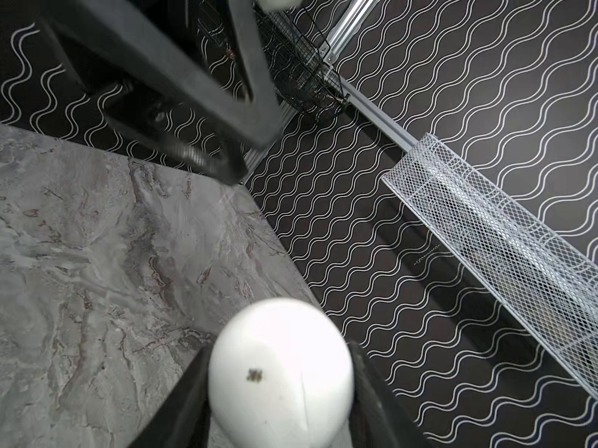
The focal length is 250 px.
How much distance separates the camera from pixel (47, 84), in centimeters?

approximately 38.5 cm

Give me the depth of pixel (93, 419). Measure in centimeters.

approximately 22.5 cm

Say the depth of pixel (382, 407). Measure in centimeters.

approximately 6.9 cm

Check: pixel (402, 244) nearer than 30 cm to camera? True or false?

false

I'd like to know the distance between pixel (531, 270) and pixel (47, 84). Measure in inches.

approximately 32.0 in

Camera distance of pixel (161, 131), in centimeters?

approximately 12.7 cm

